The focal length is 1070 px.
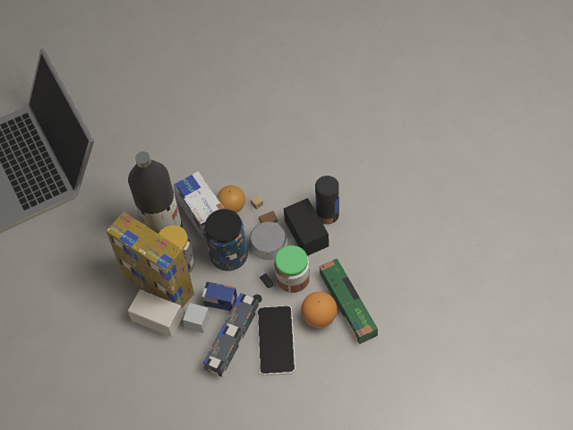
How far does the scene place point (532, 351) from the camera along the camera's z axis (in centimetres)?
229.8

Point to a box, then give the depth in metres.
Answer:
(231, 335), 2.306 metres

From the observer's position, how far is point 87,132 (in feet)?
7.95

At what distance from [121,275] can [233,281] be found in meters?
0.26

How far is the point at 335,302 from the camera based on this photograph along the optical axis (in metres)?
2.33

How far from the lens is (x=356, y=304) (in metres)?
2.33

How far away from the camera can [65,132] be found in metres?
2.52

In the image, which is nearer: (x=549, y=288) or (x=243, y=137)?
(x=549, y=288)

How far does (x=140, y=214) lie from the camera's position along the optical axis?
7.769ft

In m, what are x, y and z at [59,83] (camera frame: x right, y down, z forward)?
(-0.528, -0.305, 2.498)

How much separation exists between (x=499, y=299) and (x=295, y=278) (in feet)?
1.49

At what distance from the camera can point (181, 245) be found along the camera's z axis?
2.33 m

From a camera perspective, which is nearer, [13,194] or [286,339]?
[286,339]

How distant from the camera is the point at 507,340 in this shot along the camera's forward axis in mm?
2314

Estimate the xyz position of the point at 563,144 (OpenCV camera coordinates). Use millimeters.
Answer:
(662, -168, 2562)

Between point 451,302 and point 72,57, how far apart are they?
1.17 metres

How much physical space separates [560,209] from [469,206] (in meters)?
0.21
